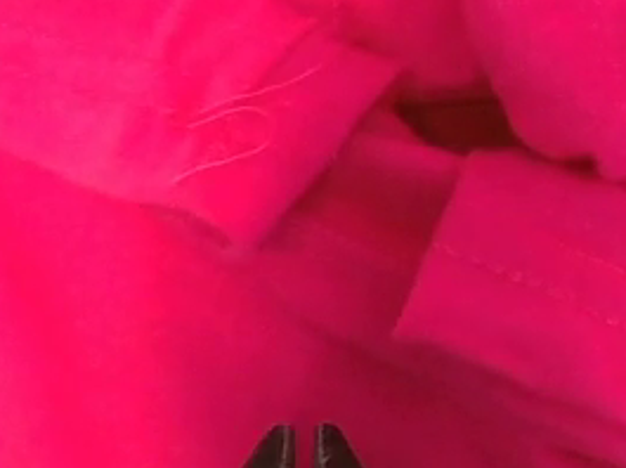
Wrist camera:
pixel (459,10) depth (from camera) (m)	0.14
sensor-to-pixel (357,327) distance (m)	0.15
closest between pixel (237,336) and pixel (261,39)	pixel (261,39)
